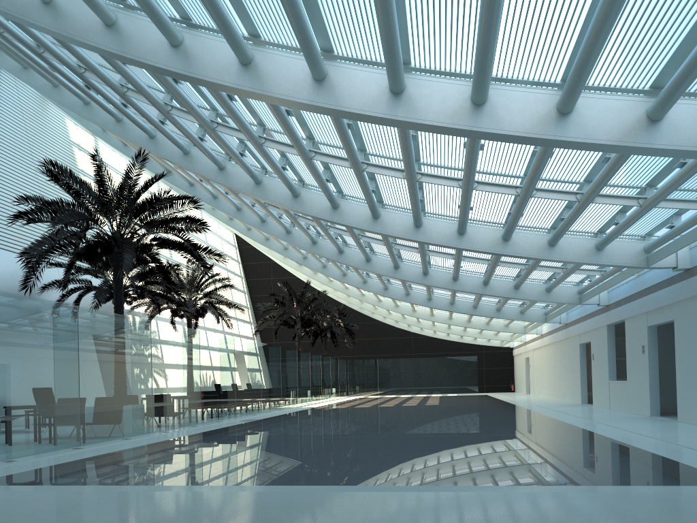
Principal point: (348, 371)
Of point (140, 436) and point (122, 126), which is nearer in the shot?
point (140, 436)

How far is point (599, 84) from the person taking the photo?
6.63 metres

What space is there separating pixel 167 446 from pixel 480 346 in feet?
114

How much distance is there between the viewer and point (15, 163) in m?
21.1

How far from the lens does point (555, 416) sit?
16428mm

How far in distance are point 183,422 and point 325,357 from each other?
19519 millimetres

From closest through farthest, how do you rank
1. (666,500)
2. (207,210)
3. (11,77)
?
(666,500), (11,77), (207,210)

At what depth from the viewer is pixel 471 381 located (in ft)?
137

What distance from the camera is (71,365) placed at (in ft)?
35.9

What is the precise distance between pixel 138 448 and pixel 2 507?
548 centimetres

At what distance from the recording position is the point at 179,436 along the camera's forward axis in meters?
13.3

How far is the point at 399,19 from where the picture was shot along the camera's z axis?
6.14 m

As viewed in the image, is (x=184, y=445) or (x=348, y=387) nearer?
(x=184, y=445)

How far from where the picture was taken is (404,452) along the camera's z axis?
9.21 metres

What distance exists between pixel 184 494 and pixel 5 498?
70.5 inches

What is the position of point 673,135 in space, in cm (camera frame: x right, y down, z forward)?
(355, -257, 647)

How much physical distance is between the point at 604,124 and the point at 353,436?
289 inches

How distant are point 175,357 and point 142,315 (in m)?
13.6

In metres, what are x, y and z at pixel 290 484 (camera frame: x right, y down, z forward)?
(-0.65, 1.25, 6.58)

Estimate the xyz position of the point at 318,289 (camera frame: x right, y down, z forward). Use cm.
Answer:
(-227, -616, 4446)

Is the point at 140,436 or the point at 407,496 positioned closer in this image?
the point at 407,496

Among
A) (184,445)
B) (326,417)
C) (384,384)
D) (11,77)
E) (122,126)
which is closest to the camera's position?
(184,445)

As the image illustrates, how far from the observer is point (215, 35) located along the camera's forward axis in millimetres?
7413
